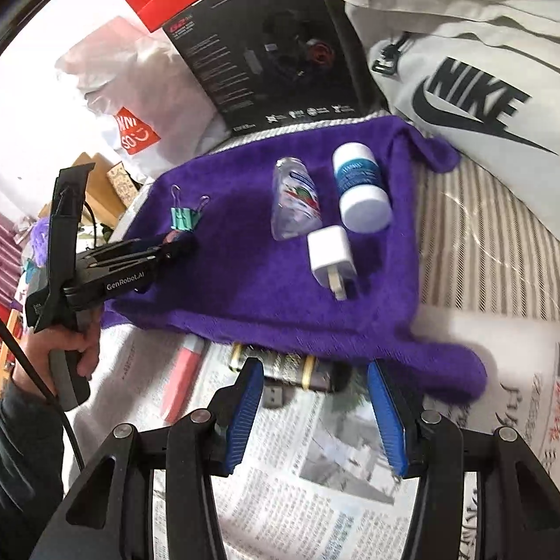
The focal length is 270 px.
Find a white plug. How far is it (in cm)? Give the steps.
Position in the image: (327, 244)
Edge pixels: (323, 228), (340, 300)
Size in pixels = √((340 - 323)² + (300 - 228)²) = 74 px
True size ≈ 4.9 cm
Distance from the camera = focal length · true size / size in pixels = 270 · 4.9 / 74 = 17.9 cm
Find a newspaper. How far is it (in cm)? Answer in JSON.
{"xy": [313, 493], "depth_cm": 13.2}
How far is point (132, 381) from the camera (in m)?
0.218
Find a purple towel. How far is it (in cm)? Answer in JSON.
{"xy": [249, 288], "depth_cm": 21.0}
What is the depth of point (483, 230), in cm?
17.1
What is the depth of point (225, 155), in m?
0.276
